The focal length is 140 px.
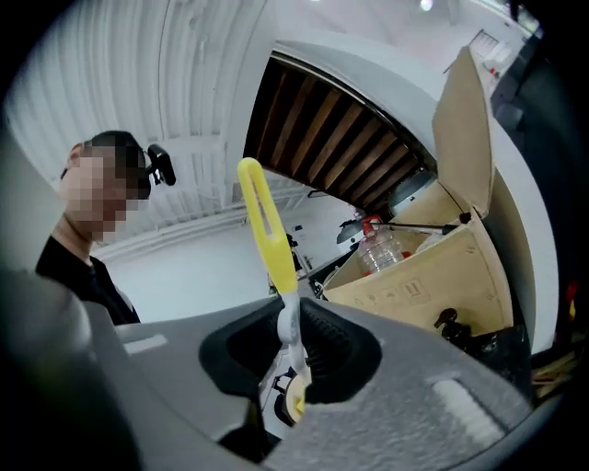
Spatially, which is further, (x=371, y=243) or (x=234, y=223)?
(x=234, y=223)

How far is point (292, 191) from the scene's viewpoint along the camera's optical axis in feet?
8.989

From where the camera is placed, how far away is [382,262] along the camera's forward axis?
561 millimetres

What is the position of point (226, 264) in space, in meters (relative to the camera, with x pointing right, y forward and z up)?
(-1.185, 2.229, -0.590)

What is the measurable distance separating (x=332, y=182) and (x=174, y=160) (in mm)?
2070

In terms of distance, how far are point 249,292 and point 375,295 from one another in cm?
226.4

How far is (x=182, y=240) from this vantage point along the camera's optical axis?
6.840ft

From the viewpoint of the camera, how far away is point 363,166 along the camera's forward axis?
1663mm

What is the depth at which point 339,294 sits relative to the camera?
442 mm

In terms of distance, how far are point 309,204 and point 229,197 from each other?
2.136 meters

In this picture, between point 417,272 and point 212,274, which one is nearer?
point 417,272

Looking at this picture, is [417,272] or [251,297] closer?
[417,272]

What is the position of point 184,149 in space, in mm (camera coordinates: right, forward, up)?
(-1159, 1101, 850)

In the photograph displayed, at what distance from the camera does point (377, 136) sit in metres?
1.302

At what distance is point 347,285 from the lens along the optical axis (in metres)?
0.391

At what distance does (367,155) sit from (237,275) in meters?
2.681

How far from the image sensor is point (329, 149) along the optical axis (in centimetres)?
151.4

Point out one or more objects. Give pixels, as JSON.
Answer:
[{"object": "yellow handle", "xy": [264, 222]}]
